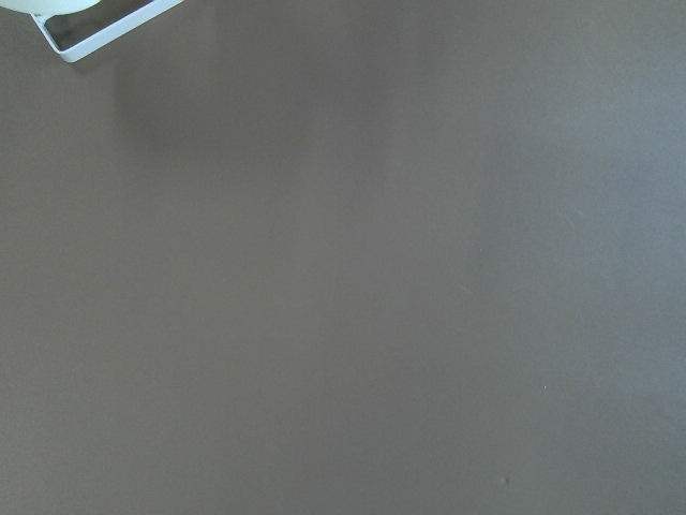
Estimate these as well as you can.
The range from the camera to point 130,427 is 0.316 m.
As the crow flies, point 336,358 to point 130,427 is 0.137 m.
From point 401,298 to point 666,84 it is 0.257 m.
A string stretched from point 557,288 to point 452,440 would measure 0.130 m.
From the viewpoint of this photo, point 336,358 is 0.333 m away.
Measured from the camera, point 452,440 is 0.343 m away.
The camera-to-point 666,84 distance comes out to 0.369 m.
